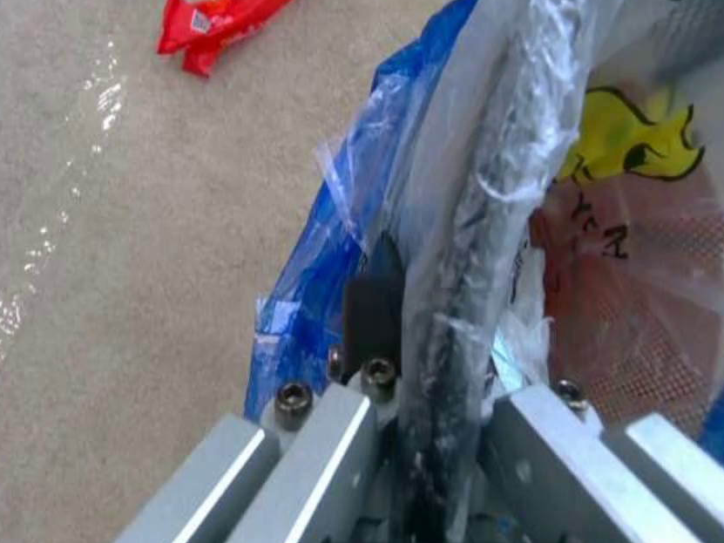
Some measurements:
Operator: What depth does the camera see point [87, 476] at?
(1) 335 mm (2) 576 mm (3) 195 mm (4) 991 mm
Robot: (1)
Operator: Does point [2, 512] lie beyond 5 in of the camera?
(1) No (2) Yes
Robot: (2)
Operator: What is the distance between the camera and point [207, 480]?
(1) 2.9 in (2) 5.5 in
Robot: (1)
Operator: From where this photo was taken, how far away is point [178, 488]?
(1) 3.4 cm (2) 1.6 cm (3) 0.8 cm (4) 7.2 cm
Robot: (4)
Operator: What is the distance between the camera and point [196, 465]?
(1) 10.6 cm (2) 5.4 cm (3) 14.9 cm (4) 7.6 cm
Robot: (4)
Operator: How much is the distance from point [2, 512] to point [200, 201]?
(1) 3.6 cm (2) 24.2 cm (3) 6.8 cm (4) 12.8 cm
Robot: (2)
